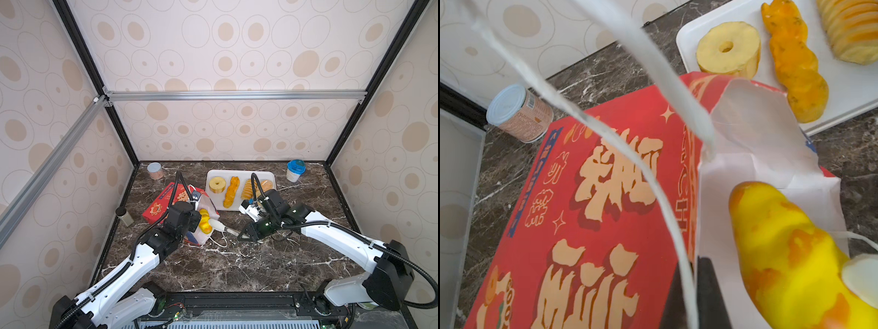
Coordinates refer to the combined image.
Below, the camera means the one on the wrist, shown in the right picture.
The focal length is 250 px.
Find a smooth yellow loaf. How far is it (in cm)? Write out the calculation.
Location: (784, 255)
Edge pixels: (763, 318), (845, 254)
Size in the image = sqrt((845 - 763)**2 + (318 - 254)**2) = 104 px
Real size ~ 5.6 cm
Depth = focal length * real size / size in the image = 250 * 5.6 / 104 = 13.5 cm
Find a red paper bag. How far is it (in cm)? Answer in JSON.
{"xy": [591, 216], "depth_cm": 14.1}
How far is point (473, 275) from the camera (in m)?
0.35
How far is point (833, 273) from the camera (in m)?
0.13
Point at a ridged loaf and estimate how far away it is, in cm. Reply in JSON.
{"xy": [852, 17], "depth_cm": 31.0}
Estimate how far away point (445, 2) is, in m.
0.40
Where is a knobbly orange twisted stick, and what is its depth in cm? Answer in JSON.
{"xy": [793, 61], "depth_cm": 31.4}
